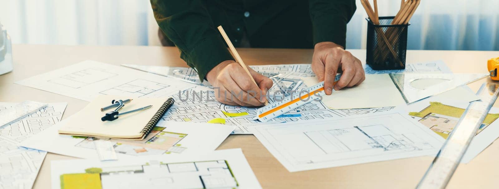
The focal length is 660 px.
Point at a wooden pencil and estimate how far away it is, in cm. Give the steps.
Position in the image: (237, 55)
Edges: (218, 26), (267, 104)
Size in pixels = √((267 - 218)² + (104 - 26)²) = 92 px
Real size ≈ 16.3 cm
Depth = focal length × real size / size in pixels = 660 × 16.3 / 92 = 116.9 cm
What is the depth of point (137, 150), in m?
0.984
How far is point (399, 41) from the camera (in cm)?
136.3
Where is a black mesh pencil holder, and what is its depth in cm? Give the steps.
Position in the image: (386, 44)
Edges: (385, 16), (386, 69)
Size in pixels = √((386 - 385)² + (69 - 16)²) = 53 px
Real size ≈ 11.0 cm
Depth = focal length × real size / size in pixels = 660 × 11.0 / 53 = 137.0 cm
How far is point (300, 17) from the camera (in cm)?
164.5
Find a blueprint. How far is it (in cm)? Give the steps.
Position in the image: (243, 118)
Edges: (128, 66), (391, 108)
Size in pixels = √((391 - 128)² + (108 - 66)²) = 266 px
Real size ≈ 47.3 cm
Depth = focal length × real size / size in pixels = 660 × 47.3 / 266 = 117.4 cm
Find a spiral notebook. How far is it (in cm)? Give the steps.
Position in the image: (118, 125)
Edges: (59, 128), (171, 105)
Size in pixels = √((171 - 59)² + (128 - 105)²) = 114 px
Real size ≈ 18.2 cm
Depth = focal length × real size / size in pixels = 660 × 18.2 / 114 = 105.4 cm
